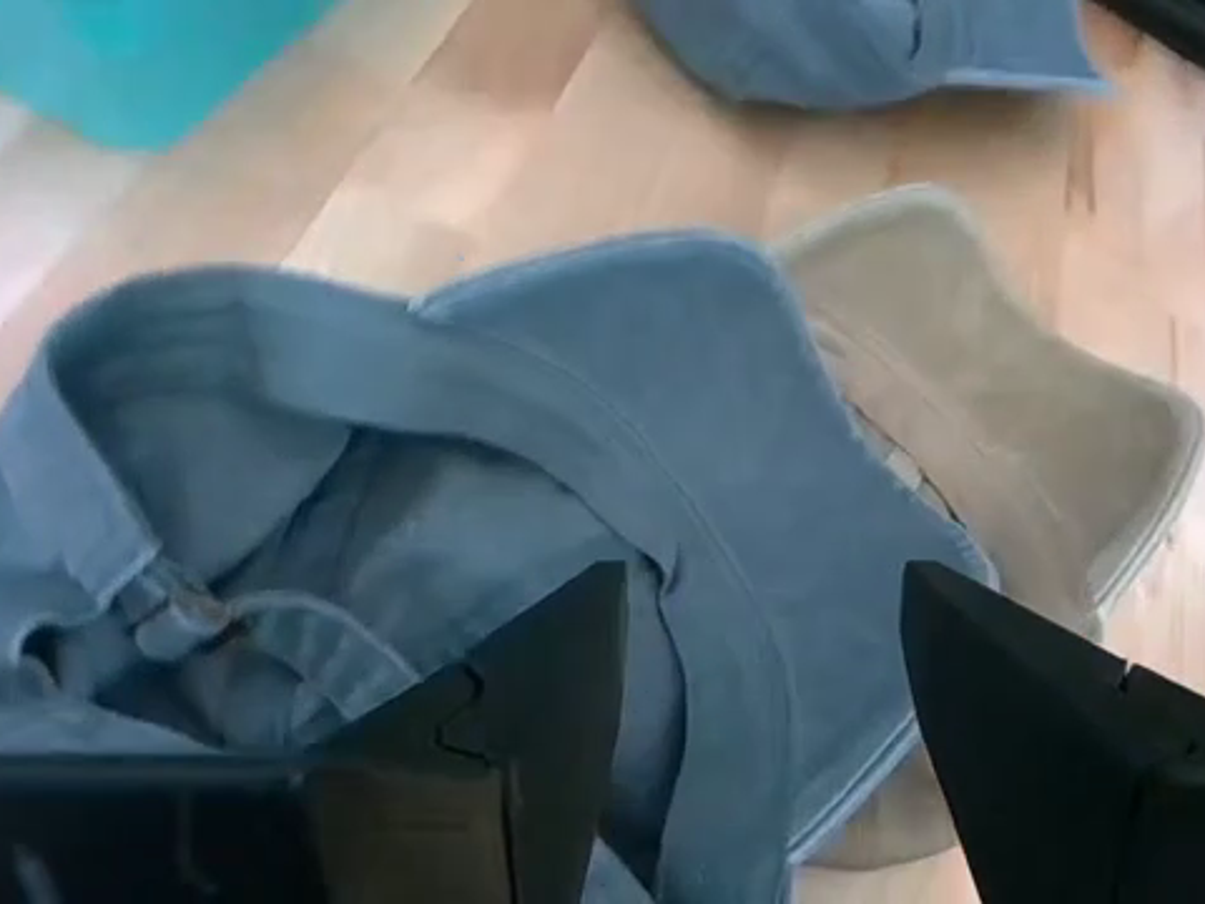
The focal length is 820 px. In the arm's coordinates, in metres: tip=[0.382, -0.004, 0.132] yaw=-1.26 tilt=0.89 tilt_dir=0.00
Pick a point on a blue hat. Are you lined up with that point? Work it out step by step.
Blue hat: at (510, 503)
Spot straight below the gripper: (553, 750)
Error right in the image ≈ -0.022 m
Error up in the image ≈ 0.061 m
Image right, in the arm's axes = (cos(yaw), sin(yaw)) = (cos(-1.26), sin(-1.26)) = (0.306, -0.952)
Image up, in the arm's axes = (-sin(yaw), cos(yaw)) = (0.952, 0.306)
Move = error right × image right + error up × image up = -0.022 × (0.306, -0.952) + 0.061 × (0.952, 0.306) = (0.051, 0.040) m
Goal = tip + move = (0.382, -0.004) + (0.051, 0.040) = (0.433, 0.036) m
Length of the move = √(0.051² + 0.040²) = 0.065 m
Lined up (within 0.02 m)? 0.065 ≥ 0.02, so no
